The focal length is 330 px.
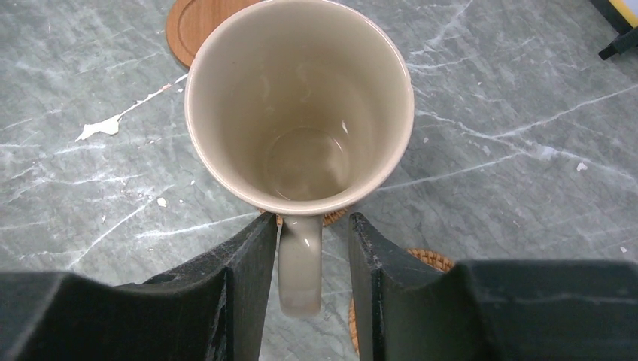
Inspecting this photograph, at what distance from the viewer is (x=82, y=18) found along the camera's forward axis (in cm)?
28.6

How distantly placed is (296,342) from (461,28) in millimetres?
310

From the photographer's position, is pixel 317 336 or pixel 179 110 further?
pixel 179 110

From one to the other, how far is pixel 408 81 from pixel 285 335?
0.21 m

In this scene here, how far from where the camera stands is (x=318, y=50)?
159 millimetres

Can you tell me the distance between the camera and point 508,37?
0.30m

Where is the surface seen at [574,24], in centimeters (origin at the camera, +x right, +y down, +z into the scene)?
(23.9, -14.8, 30.9)

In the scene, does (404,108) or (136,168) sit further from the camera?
(136,168)

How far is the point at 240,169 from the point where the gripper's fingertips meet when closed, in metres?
0.04

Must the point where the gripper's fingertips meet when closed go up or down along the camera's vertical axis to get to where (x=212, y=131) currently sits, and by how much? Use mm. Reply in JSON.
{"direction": "up", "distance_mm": 39}

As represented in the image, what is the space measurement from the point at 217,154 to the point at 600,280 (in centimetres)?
12.6

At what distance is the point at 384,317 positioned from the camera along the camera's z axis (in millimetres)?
62

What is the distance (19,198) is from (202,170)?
5.69 inches

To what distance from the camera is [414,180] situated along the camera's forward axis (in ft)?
0.91

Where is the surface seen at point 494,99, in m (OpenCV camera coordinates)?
(0.153, -0.071, 0.292)

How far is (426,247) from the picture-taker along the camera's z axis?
0.877 feet

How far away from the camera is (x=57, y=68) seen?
278mm

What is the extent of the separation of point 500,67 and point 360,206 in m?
0.18

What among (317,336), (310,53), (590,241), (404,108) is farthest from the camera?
(590,241)

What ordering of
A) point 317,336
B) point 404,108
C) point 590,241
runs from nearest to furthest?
point 404,108
point 317,336
point 590,241

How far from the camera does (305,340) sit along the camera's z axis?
0.25 m

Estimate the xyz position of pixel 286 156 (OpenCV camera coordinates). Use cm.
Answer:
(-3.0, -1.7, 25.7)

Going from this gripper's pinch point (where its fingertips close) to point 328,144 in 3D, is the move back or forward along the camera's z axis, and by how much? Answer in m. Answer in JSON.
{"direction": "forward", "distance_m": 0.108}

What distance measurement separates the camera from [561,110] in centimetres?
29.4

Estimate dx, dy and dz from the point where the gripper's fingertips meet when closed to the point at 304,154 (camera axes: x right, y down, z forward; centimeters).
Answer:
(-1.0, -3.8, 10.8)

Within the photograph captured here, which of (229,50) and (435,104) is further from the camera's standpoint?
(435,104)

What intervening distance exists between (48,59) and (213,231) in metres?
0.21
